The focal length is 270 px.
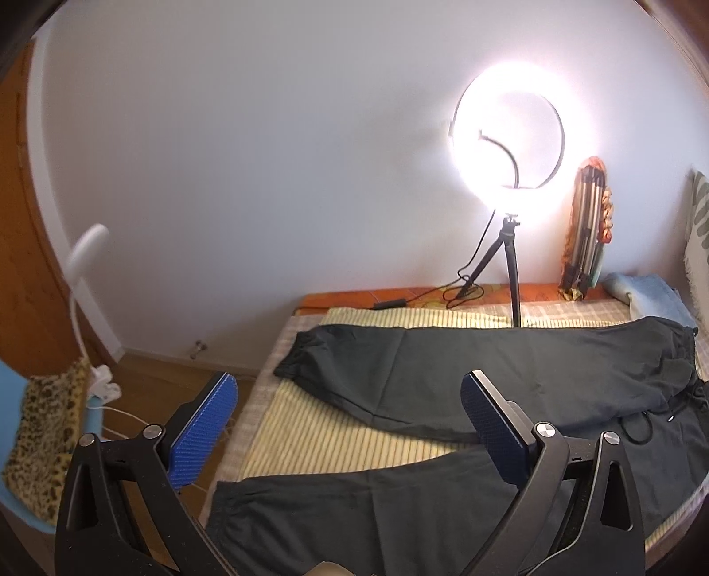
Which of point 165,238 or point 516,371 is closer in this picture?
point 516,371

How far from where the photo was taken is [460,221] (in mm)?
522

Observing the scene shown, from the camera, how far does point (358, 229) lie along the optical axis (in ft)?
1.884

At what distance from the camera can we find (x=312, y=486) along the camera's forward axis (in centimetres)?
27.2

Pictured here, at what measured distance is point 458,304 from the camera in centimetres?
54.3

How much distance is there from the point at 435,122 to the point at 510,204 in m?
0.206

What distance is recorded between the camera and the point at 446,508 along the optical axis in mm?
222

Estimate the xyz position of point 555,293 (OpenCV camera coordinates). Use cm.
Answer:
(48.4, 0.3, 51.6)

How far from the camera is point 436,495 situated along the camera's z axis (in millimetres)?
240

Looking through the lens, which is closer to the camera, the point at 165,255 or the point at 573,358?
the point at 573,358

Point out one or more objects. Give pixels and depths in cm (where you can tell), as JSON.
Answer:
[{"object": "bed", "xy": [284, 443], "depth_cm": 34.1}, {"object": "small black tripod", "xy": [508, 235], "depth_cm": 45.0}, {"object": "pale blue chair", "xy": [9, 402]}]

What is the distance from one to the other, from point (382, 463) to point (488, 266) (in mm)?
477

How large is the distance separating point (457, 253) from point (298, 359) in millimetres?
394

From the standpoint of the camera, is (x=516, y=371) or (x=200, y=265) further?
(x=200, y=265)

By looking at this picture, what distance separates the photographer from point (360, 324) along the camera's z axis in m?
0.541

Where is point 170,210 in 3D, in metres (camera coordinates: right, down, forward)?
(-0.501, -0.228, 0.615)

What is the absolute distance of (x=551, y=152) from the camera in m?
0.360

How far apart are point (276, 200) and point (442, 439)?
21.68 inches
